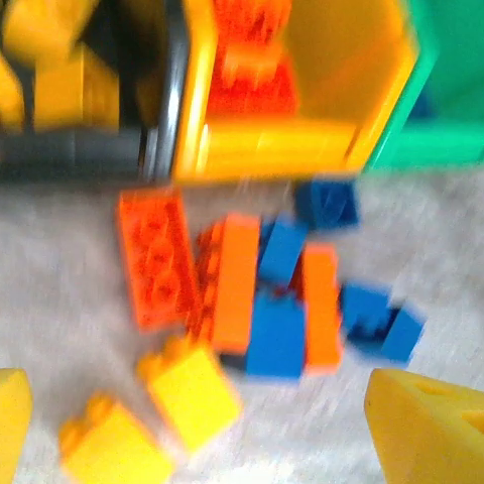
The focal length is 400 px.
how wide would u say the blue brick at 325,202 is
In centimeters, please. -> In reality, the blue brick at 325,202 is 4 cm wide.
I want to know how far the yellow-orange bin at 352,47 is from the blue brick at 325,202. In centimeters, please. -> Taking depth into account, the yellow-orange bin at 352,47 and the blue brick at 325,202 are 9 cm apart.
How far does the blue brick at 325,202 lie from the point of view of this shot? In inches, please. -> From where the picture was taken, the blue brick at 325,202 is about 9 in away.
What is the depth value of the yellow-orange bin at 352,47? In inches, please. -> Looking through the camera, the yellow-orange bin at 352,47 is about 9 in away.
